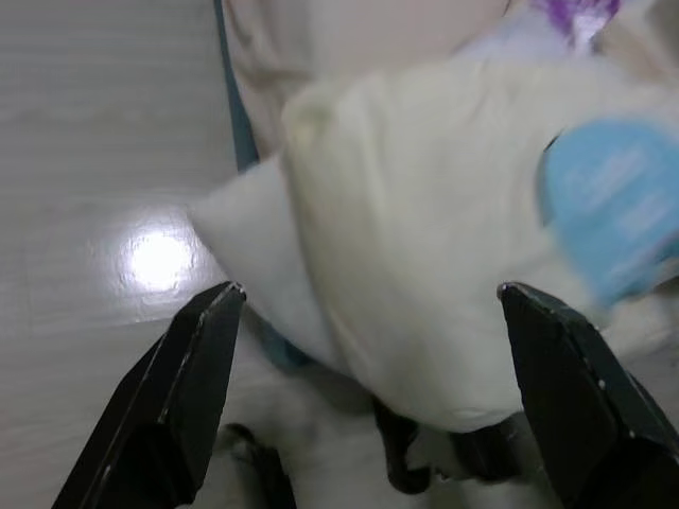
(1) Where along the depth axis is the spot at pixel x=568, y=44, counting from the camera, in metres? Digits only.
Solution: 0.300
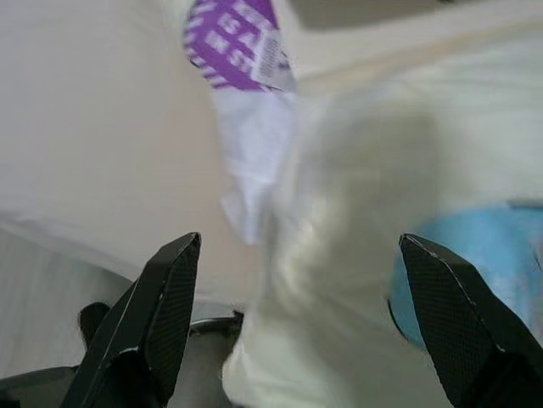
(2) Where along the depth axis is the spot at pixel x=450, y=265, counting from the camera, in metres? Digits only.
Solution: 0.087
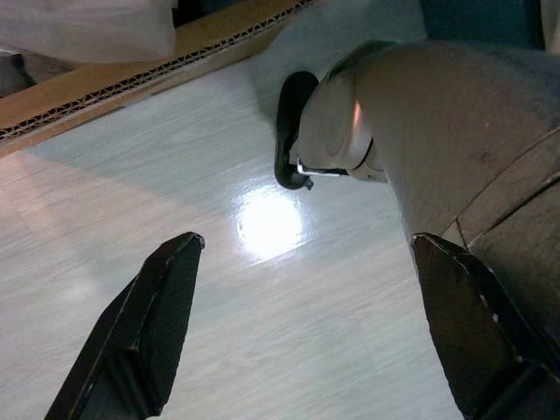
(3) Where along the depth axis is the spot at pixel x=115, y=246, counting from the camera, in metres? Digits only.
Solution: 0.563
